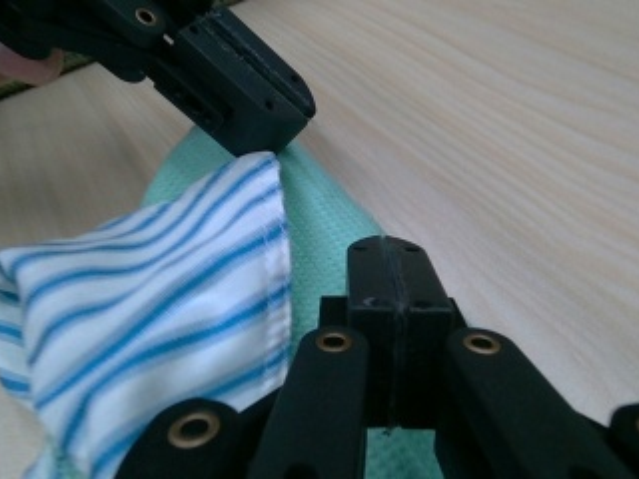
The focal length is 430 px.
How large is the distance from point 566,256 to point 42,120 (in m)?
0.270

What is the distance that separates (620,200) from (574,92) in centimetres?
6.7

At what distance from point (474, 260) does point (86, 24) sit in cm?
13.4

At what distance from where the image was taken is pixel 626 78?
0.199 metres

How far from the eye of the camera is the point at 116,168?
21.2 centimetres

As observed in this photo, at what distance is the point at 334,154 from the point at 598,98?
12.4cm

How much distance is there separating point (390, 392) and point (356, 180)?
11.9 cm

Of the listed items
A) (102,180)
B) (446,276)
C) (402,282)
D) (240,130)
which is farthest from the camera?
(102,180)

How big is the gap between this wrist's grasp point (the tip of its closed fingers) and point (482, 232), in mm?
67

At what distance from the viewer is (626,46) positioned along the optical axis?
214mm

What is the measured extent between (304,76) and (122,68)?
132 millimetres

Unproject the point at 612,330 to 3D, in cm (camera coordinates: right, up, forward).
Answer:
(9.1, -2.8, 13.0)

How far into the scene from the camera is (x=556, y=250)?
150mm

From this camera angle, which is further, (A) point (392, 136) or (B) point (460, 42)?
(B) point (460, 42)

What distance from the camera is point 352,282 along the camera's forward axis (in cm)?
8.4

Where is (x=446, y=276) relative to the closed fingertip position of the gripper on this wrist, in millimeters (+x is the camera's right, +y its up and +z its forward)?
(31, -4, 38)

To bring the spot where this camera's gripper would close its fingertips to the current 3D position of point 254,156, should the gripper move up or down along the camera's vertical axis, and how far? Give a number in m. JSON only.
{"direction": "up", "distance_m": 0.034}

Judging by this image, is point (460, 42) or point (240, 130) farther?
point (460, 42)

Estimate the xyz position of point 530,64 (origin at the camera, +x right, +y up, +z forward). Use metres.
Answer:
(0.108, 0.089, 0.215)

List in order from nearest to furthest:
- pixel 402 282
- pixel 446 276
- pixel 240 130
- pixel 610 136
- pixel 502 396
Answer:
pixel 502 396 → pixel 402 282 → pixel 240 130 → pixel 446 276 → pixel 610 136

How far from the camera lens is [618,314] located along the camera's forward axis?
0.436 feet

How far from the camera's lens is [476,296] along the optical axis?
0.144m

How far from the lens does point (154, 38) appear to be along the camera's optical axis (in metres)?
0.112

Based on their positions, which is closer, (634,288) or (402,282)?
(402,282)

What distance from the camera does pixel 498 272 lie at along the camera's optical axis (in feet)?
0.486

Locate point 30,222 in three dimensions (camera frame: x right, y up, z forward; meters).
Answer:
(-0.129, 0.008, 0.198)

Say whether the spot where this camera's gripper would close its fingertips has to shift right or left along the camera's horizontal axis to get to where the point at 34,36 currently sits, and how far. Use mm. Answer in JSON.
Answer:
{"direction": "left", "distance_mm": 81}
